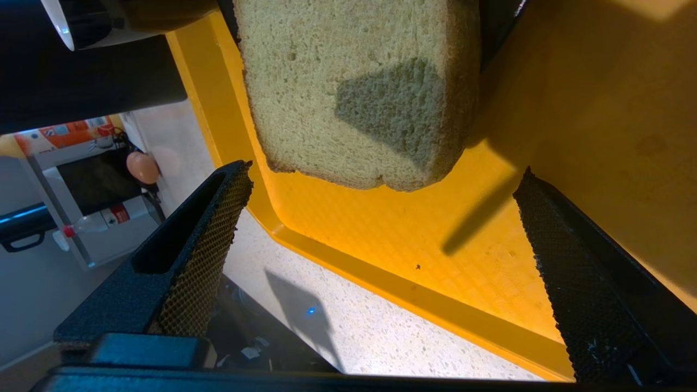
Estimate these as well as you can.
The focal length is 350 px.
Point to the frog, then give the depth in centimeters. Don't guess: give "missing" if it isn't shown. missing
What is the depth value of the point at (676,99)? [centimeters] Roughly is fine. 9 cm
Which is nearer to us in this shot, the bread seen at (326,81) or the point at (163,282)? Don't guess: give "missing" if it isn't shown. the point at (163,282)
